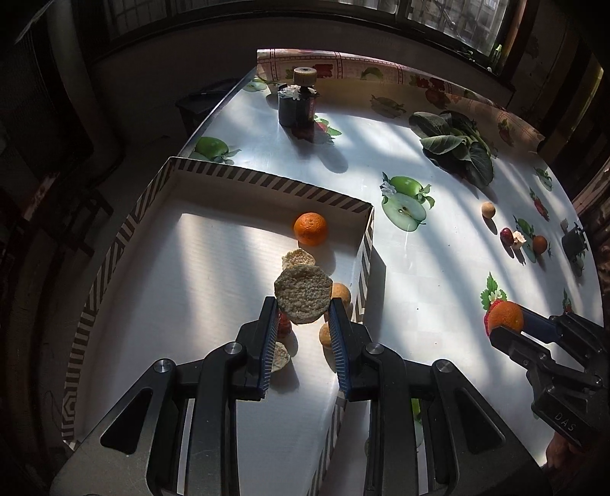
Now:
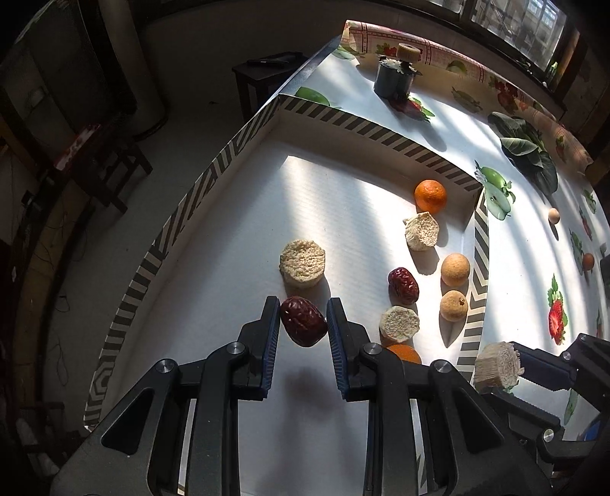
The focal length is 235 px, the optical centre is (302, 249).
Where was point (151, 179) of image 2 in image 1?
[112, 221]
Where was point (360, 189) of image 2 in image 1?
[242, 235]
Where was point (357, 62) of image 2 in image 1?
[268, 91]
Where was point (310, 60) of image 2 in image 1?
[223, 100]
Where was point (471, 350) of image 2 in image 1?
hidden
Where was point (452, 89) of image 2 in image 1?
[371, 97]
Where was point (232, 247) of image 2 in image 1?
[142, 301]
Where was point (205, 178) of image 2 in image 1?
[114, 249]
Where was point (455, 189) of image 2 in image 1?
[341, 214]
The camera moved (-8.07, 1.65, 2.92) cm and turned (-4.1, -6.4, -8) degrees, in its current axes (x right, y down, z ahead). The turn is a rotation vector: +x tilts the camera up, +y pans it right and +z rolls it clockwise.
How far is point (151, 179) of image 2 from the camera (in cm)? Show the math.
In image 1: (112, 221)
Lens distortion: too large to triangulate
Depth by eye ~ 115.5 cm
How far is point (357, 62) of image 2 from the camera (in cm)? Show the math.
In image 1: (268, 91)
Lens distortion: too large to triangulate
Depth by eye ~ 32.5 cm
